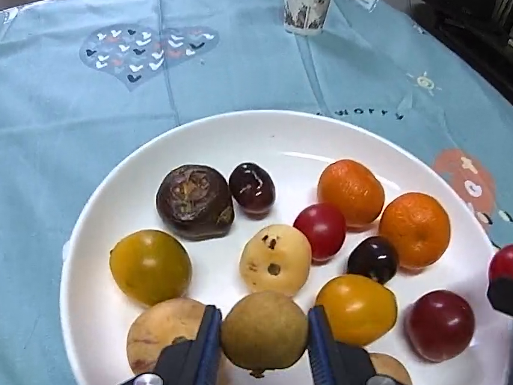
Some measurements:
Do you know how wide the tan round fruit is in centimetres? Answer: roughly 2.8 cm
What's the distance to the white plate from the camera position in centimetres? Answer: roughly 26.2 cm
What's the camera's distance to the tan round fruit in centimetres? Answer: roughly 10.7 cm
